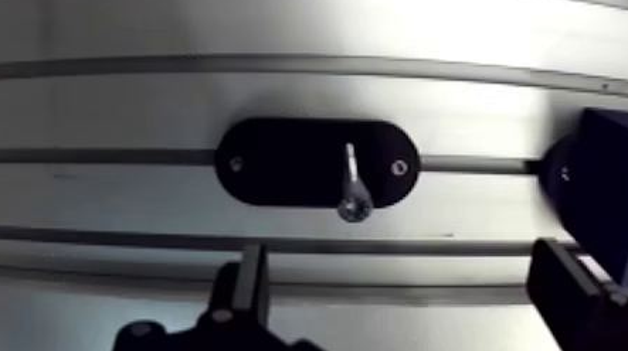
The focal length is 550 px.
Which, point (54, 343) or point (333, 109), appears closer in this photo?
point (333, 109)

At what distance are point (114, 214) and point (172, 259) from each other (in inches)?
1.67

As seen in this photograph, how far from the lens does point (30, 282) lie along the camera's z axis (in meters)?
0.297

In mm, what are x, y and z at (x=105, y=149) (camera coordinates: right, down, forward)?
(-114, -15, 284)

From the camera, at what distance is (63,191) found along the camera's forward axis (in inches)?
11.34

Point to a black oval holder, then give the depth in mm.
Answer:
[274,162], 266 mm

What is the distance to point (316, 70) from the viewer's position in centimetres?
27.4

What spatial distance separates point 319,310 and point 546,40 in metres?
0.194

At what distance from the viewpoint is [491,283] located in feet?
1.016

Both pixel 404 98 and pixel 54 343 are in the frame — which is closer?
pixel 404 98

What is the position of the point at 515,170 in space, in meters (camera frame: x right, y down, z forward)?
(0.113, -0.003, 0.292)

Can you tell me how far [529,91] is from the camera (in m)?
0.273

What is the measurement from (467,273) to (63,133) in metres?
0.244

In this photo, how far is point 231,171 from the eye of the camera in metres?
0.270

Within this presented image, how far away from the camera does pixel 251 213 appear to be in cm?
29.1

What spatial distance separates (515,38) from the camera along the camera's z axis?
0.264 metres

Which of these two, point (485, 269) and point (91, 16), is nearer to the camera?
point (91, 16)

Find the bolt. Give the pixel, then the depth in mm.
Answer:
[350, 186], 240 mm

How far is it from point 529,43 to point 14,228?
31.5cm
